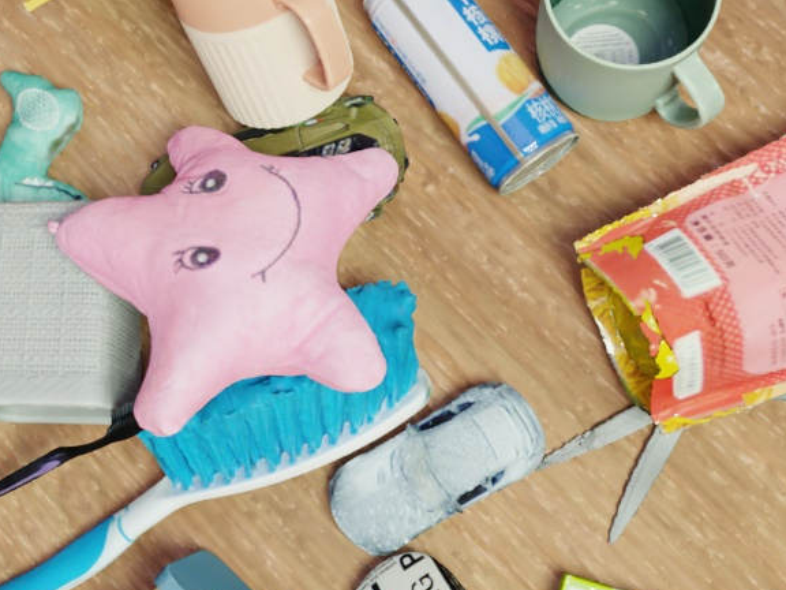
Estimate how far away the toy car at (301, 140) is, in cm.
71.0
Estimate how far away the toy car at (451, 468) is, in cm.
66.7
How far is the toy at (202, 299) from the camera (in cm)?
62.7
